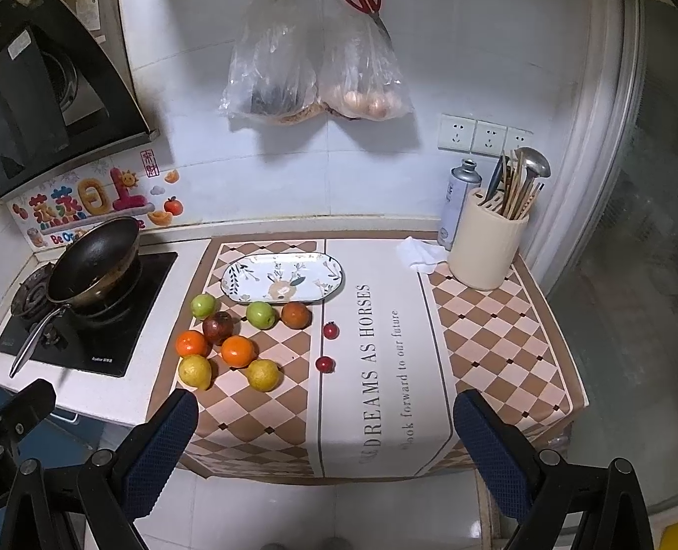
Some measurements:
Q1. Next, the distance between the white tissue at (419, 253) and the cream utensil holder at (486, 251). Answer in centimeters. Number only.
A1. 18.5

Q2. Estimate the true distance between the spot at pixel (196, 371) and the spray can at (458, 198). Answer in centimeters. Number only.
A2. 66.6

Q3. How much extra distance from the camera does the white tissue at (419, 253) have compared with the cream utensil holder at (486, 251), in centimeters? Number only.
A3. 14.4

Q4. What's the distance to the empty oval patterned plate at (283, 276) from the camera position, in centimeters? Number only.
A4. 69.9

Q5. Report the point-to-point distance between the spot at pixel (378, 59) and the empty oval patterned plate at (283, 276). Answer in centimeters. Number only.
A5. 51.0

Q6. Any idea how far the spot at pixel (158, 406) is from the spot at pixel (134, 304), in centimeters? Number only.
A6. 30.6

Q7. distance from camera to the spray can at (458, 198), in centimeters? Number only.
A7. 68.0

